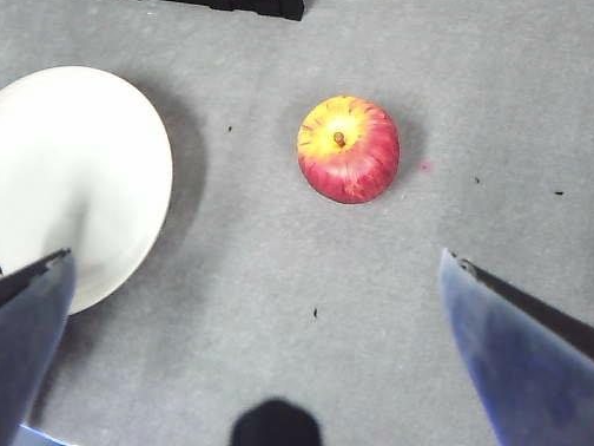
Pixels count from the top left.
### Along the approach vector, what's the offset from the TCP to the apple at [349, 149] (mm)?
About 210 mm along the axis.

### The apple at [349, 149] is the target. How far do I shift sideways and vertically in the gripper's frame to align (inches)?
Move the gripper 2.1 in to the right and 1.8 in down.

